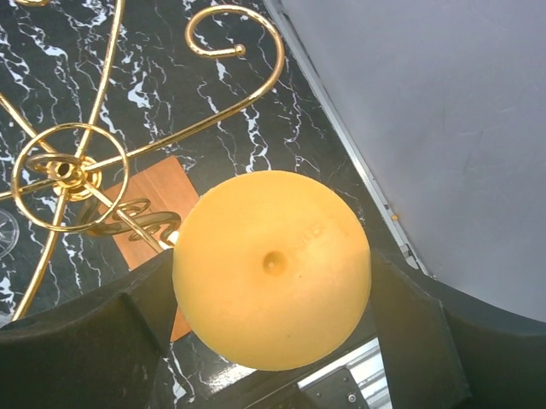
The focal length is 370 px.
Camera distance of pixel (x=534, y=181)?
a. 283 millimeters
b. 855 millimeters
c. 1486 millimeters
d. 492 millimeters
a.
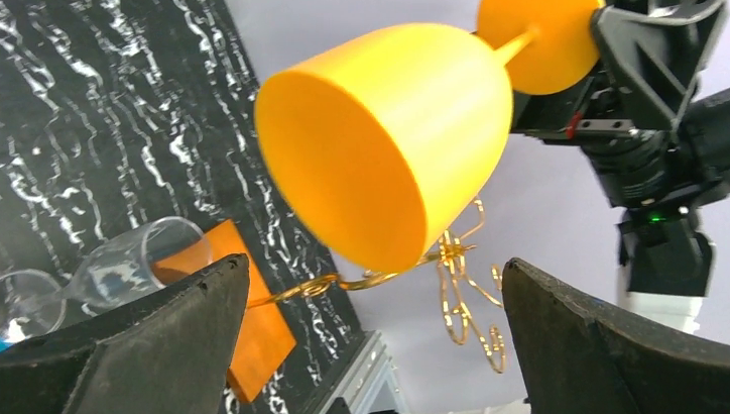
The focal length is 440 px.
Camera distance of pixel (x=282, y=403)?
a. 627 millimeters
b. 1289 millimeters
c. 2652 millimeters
a.
